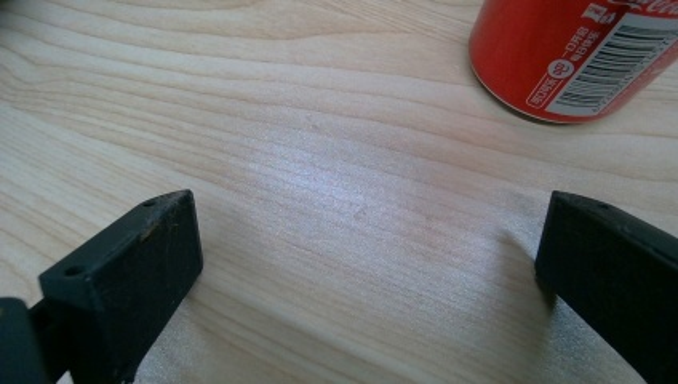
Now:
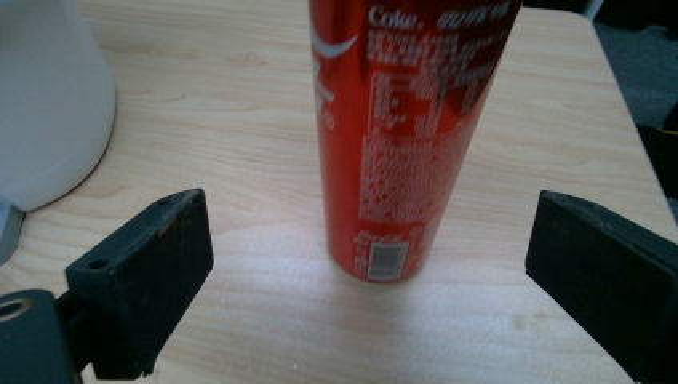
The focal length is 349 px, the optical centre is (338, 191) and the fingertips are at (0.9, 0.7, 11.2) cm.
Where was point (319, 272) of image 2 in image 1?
[455, 101]
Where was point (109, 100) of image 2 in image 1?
out of view
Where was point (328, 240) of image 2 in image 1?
[471, 62]
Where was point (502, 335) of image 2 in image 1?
out of view
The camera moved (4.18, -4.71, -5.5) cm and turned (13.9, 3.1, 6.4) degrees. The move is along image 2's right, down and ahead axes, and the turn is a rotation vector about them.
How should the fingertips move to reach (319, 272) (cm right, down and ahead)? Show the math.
Same point in image 1: (455, 101)
Lens distortion: small
Corrected for the turn = (455, 101) rotated by (-13.9, -3.1, -6.4) degrees = (425, 177)
Disparity in x = 425 - 319 = 106 px
Pixels from centre = 425 - 338 = 87 px
Depth = (focal length × move right - pixels from centre × move ahead) / disparity = (349 × 4.18 - 87 × (-5.5)) / 106 = (1458.82 - (-478.5)) / 106 = 1937.32 / 106 = 18.3 cm
Right of the camera = (x - centre x) × depth / focal length = (319 - 338) × 18.3 / 349 = -1.0 cm
Down from the camera = (y - centre y) × depth / focal length = (272 - 191) × 18.3 / 349 = 4.2 cm
From the fingertips = (right, down, depth) - fingertips = (-1.0, 4.2, 18.3) - (0.9, 0.7, 11.2) = (-1.9, 3.5, 7.1) cm
Is that point where the fingertips would close? no
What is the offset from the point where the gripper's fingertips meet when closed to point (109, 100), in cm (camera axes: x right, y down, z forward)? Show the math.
Same point in image 1: out of view, so can't triangulate
Estimated depth ≈ 25.5 cm
Right of the camera ≈ -16.9 cm
Down from the camera ≈ -6.8 cm
From the fingertips = (right, down, depth) - fingertips = (-16.9, -6.8, 25.5) - (0.9, 0.7, 11.2) = (-17.8, -7.5, 14.3) cm
Is that point where the fingertips would close? no
